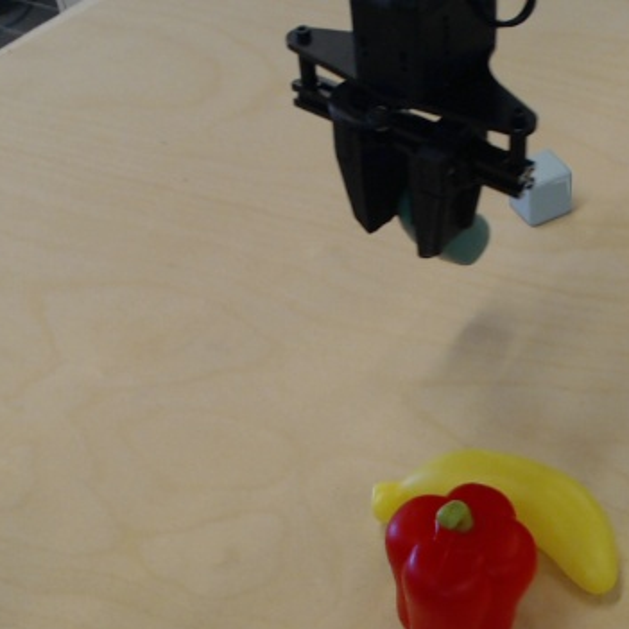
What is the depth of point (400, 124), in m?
0.385
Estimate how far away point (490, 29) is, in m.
0.377
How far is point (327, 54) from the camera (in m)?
0.381
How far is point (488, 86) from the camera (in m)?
0.368
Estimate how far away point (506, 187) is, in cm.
37.2
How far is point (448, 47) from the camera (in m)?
0.361
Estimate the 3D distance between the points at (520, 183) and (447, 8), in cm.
6.1
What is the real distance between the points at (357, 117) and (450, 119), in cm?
4.4
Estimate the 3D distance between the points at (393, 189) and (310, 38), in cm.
6.3
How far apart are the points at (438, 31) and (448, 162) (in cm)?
4.2
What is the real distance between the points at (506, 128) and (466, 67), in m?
0.038
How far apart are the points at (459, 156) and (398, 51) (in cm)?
4.1
